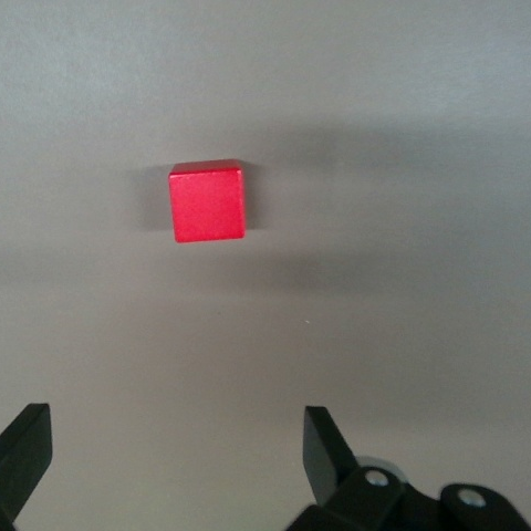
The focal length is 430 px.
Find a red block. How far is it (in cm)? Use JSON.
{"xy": [205, 188], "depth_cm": 28.7}
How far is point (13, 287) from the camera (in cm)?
37.3
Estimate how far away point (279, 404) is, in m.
0.410
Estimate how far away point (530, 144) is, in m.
0.319
